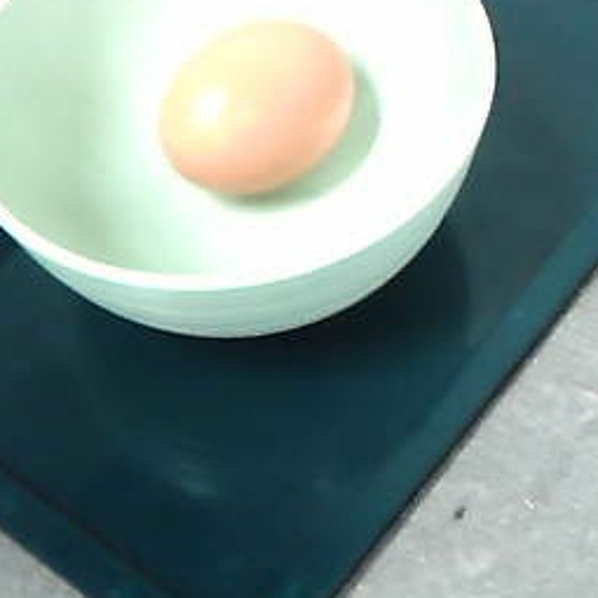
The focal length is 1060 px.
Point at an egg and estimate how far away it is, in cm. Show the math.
Position in the image: (254, 109)
Edges: (187, 177), (326, 37)
Size in the image = sqrt((326 - 187)^2 + (177 - 37)^2) = 197 px
Real size: about 5.4 cm
Depth = focal length * real size / size in the image = 1060 * 5.4 / 197 = 29.1 cm
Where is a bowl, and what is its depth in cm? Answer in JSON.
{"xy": [66, 66], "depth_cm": 28.9}
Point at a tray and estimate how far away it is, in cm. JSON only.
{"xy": [207, 484], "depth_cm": 27.6}
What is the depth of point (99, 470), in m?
0.28
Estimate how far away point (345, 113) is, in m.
0.29
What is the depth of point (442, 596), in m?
0.26
